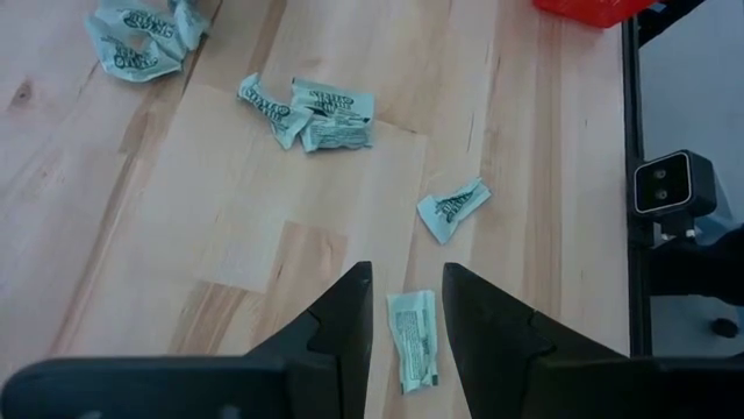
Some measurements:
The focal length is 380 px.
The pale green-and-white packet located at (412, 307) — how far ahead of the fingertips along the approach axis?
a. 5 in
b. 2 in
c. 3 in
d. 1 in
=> a
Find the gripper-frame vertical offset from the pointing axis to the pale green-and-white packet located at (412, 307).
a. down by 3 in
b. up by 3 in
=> a
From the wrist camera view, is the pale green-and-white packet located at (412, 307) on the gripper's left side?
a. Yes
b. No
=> b
